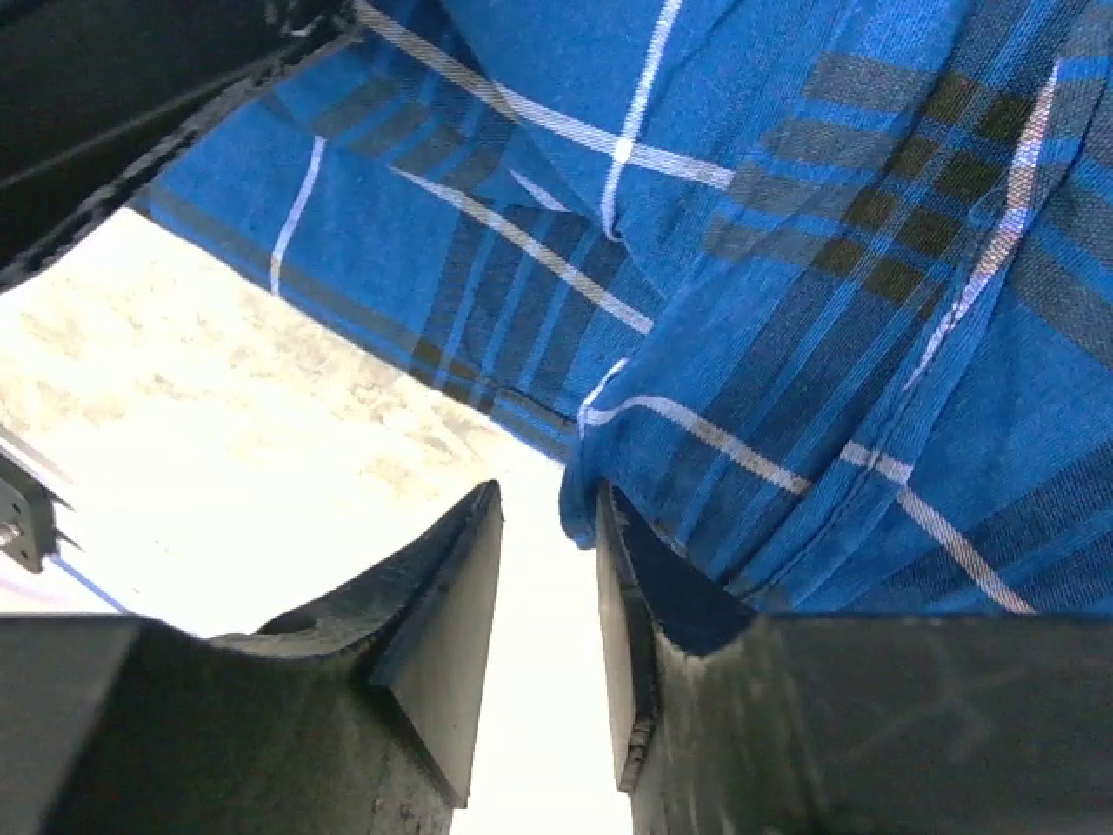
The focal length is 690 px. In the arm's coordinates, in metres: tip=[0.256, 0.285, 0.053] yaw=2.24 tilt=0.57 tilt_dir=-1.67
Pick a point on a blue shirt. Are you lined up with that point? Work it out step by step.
Blue shirt: at (835, 261)
Spot straight below the gripper: (561, 481)
Offset right in the image ≈ 0.049 m
Offset up in the image ≈ 0.053 m
Image right, in the arm's axes = (cos(yaw), sin(yaw)) = (cos(2.24), sin(2.24)) = (-0.620, 0.784)
Image up, in the arm's axes = (-sin(yaw), cos(yaw)) = (-0.784, -0.620)
Move = offset right × image right + offset up × image up = 0.049 × (-0.620, 0.784) + 0.053 × (-0.784, -0.620) = (-0.072, 0.006) m
Target = tip + move = (0.256, 0.285) + (-0.072, 0.006) = (0.184, 0.291) m
Distance to move = √((-0.072)² + 0.006²) = 0.072 m
Lined up (within 0.02 m)? 0.072 ≥ 0.02, so no
